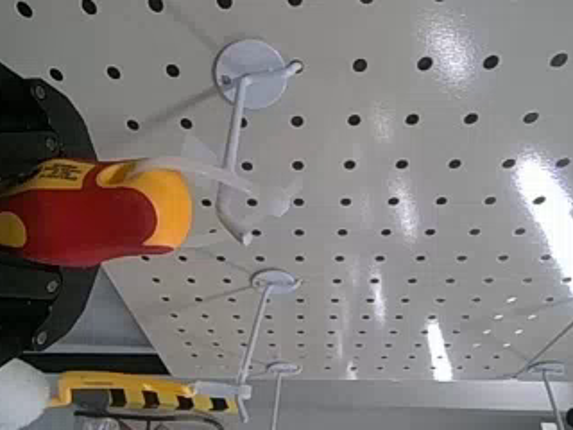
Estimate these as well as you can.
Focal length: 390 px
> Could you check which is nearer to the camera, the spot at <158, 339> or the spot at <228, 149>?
the spot at <228, 149>
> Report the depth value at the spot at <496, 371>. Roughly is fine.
43 cm
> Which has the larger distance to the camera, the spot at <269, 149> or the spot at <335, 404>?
the spot at <335, 404>
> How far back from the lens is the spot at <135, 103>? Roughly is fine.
19 cm
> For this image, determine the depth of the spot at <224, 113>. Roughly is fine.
20 cm
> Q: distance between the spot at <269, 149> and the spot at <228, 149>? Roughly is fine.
7 cm
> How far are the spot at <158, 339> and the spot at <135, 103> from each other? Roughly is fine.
28 cm
